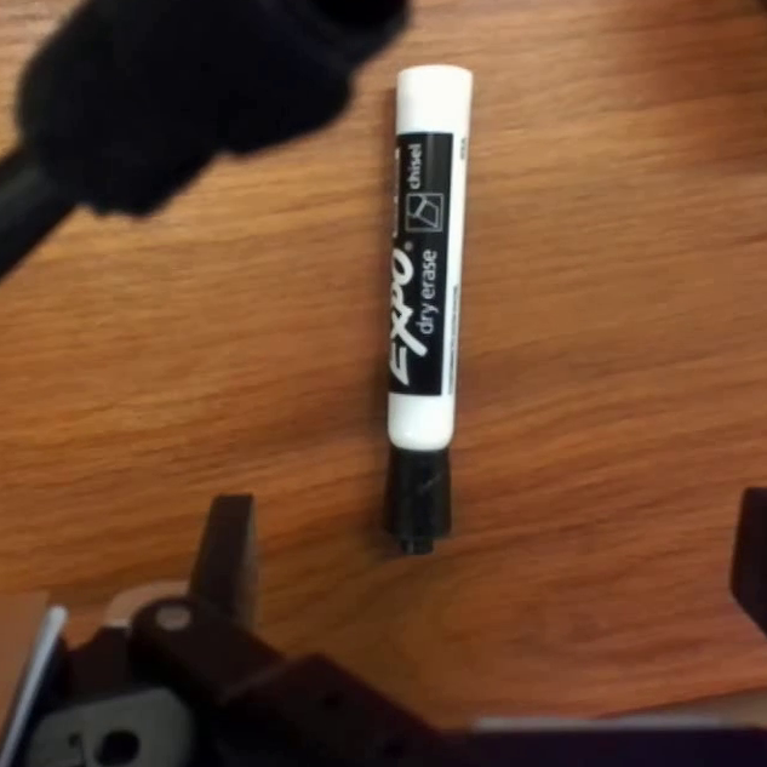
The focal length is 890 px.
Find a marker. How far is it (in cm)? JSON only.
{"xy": [434, 84], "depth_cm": 21.3}
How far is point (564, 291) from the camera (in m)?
0.237
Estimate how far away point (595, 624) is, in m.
0.250
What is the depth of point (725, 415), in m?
0.243
